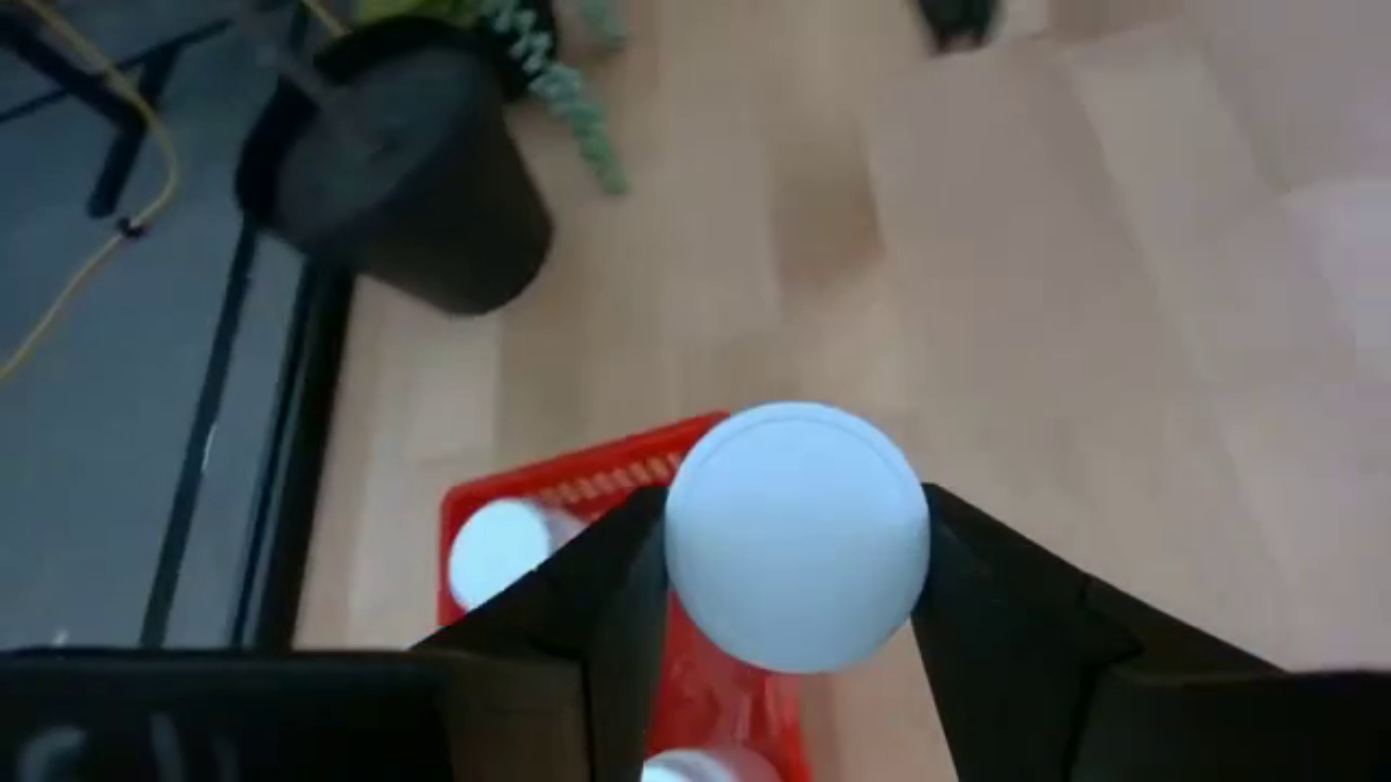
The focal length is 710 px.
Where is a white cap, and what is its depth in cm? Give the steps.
Location: (794, 500)
Edges: (797, 402), (797, 672)
Size in the image = 672 − 402 = 270 px
Real size ≈ 3.6 cm
Distance from the camera = focal length × real size / size in the image = 710 × 3.6 / 270 = 9.5 cm
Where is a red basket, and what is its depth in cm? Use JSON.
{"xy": [727, 704], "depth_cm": 24.5}
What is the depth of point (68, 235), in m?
2.148
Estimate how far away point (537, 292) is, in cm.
35.1
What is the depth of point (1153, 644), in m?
0.060
